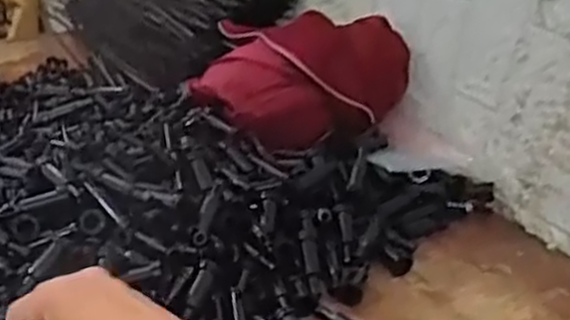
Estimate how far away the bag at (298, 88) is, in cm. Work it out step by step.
Endpoints: (186, 86), (410, 57)
Real size ≈ 26.6 cm
Size in the image = √((410 - 186)² + (86 - 57)²) = 226 px
Focal length ≈ 780 px
Distance from the camera = focal length · real size / size in the image = 780 · 26.6 / 226 = 91.8 cm
